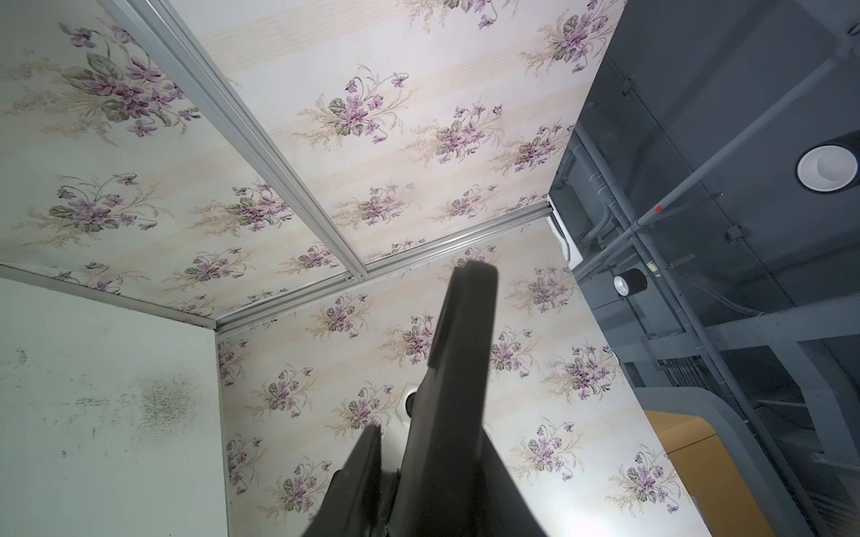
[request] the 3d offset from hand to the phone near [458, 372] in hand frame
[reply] right by 0.8 centimeters; up by 3.1 centimeters; back by 0.5 centimeters
